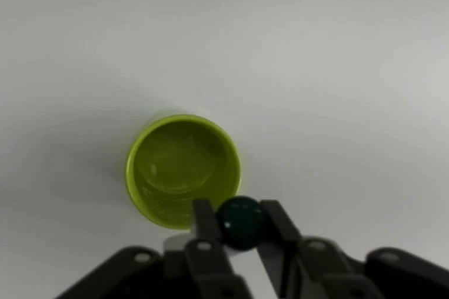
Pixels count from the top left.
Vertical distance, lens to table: 15.6 inches
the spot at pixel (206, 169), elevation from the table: 0.6 inches
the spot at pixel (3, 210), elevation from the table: 0.0 inches
